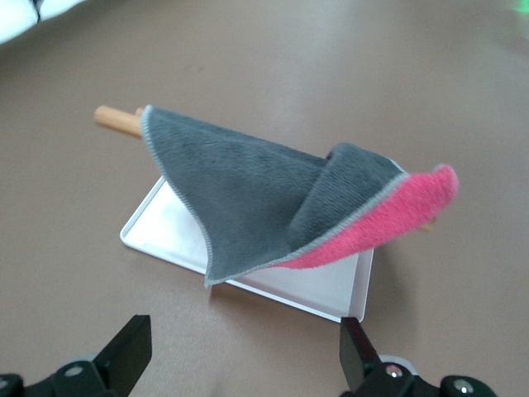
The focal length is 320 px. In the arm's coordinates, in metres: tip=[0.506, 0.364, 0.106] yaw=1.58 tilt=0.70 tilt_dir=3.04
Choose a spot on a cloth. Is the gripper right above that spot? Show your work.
Cloth: pixel (255, 193)
Going straight down, the gripper lands at: (243, 359)
Offset right in the image: about 0.005 m
Offset up in the image: about 0.086 m
Image right, in the arm's axes = (cos(yaw), sin(yaw)) = (cos(1.58), sin(1.58)) = (-0.009, 1.000)
Image up, in the arm's axes = (-sin(yaw), cos(yaw)) = (-1.000, -0.009)
Move = offset right * image right + offset up * image up = 0.005 * (-0.009, 1.000) + 0.086 * (-1.000, -0.009) = (-0.086, 0.004) m
Target = tip + move = (0.506, 0.364) + (-0.086, 0.004) = (0.420, 0.368) m
Length of the move = sqrt((-0.086)^2 + 0.004^2) = 0.086 m
Lined up (within 0.02 m)? 0.086 >= 0.02, so no
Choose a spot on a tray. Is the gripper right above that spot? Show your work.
Tray: pixel (178, 228)
Going straight down, the gripper lands at: (243, 359)
Offset right in the image: about -0.068 m
Offset up in the image: about 0.121 m
Image right, in the arm's axes = (cos(yaw), sin(yaw)) = (cos(1.58), sin(1.58)) = (-0.009, 1.000)
Image up, in the arm's axes = (-sin(yaw), cos(yaw)) = (-1.000, -0.009)
Move = offset right * image right + offset up * image up = -0.068 * (-0.009, 1.000) + 0.121 * (-1.000, -0.009) = (-0.120, -0.069) m
Target = tip + move = (0.506, 0.364) + (-0.120, -0.069) = (0.386, 0.295) m
Length of the move = sqrt((-0.120)^2 + (-0.069)^2) = 0.138 m
Lined up (within 0.02 m)? 0.138 >= 0.02, so no
